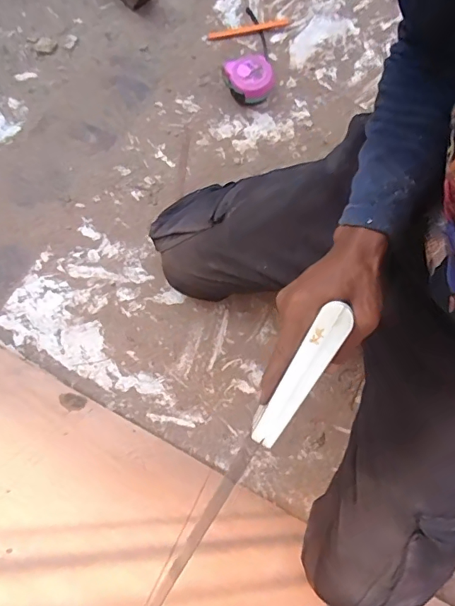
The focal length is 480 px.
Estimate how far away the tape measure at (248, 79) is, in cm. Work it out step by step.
Edge pixels: (223, 75), (274, 75)
Actual size ≈ 9.0 cm
Size in the image = 274 − 223 = 51 px
Distance = focal length × actual size ÷ size in the image = 480 × 9.0 ÷ 51 = 84.7 cm
